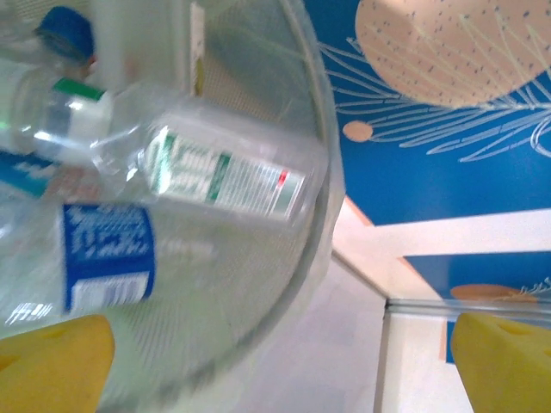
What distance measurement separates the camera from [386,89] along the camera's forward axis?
1.144 feet

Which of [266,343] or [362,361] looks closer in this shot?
[266,343]

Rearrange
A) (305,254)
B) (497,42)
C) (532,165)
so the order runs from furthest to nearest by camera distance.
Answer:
(532,165), (497,42), (305,254)

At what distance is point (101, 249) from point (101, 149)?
48 mm

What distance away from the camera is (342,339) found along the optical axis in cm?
70.8

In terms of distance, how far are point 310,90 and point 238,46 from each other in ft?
0.231

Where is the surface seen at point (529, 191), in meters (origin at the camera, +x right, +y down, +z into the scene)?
(0.320, -0.018, 0.424)

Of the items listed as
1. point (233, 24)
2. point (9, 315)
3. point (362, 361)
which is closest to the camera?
point (9, 315)

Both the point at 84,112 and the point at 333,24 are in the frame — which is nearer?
the point at 84,112

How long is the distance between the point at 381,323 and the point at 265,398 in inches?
16.61

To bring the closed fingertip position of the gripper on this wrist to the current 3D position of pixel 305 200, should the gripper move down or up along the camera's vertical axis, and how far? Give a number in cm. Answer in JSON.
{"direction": "up", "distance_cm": 3.8}

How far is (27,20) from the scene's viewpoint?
0.207m

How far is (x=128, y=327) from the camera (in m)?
0.169

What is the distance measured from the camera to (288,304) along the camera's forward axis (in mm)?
184

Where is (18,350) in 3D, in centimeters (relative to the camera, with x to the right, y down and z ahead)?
(-5.6, 3.1, 7.2)

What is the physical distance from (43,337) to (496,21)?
1.136ft

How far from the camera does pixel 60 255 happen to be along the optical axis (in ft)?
0.507

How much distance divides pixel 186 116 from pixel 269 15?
119 mm

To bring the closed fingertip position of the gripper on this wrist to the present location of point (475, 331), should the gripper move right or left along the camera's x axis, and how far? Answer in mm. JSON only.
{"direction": "right", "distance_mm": 48}

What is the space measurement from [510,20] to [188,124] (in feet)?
0.889

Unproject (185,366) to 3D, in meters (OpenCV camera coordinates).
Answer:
(-0.038, 0.068, 0.142)

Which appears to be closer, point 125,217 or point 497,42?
point 125,217

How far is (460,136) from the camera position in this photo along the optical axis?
0.377 m

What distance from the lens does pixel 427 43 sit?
11.65 inches

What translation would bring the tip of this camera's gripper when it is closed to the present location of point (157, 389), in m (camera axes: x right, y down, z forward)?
(-0.048, 0.037, 0.038)

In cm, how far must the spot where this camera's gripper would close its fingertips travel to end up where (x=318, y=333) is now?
60.4

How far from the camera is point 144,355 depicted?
152mm
